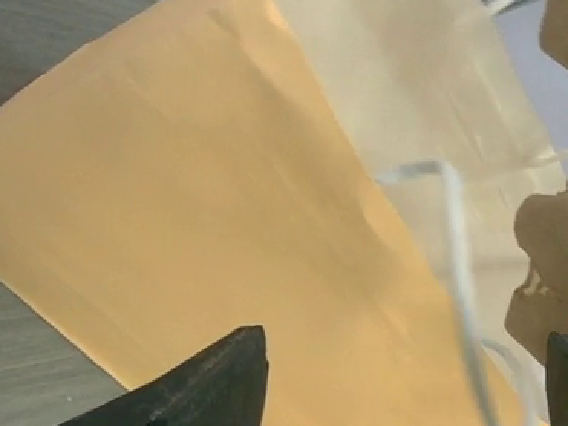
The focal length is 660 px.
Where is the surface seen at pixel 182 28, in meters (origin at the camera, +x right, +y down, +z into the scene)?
(-0.028, -0.053, 0.203)

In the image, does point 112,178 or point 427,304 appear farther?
point 112,178

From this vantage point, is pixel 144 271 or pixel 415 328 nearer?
pixel 415 328

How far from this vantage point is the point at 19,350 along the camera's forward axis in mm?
390

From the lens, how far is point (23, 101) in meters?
0.277

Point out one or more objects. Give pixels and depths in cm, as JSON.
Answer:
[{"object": "paper bag", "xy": [179, 244], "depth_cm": 28.2}]

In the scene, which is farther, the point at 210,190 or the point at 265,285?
the point at 265,285

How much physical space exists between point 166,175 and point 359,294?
0.083 meters

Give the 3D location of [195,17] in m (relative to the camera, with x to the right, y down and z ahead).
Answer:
(-0.024, -0.055, 0.199)

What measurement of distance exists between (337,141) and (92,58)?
91mm

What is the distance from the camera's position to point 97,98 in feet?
0.795

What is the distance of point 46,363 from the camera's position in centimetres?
39.8

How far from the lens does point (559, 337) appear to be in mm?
127

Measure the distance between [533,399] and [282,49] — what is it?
17.3 centimetres

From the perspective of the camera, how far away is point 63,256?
33.6 centimetres

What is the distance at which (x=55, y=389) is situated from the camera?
0.399 metres

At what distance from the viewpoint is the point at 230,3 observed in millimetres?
190
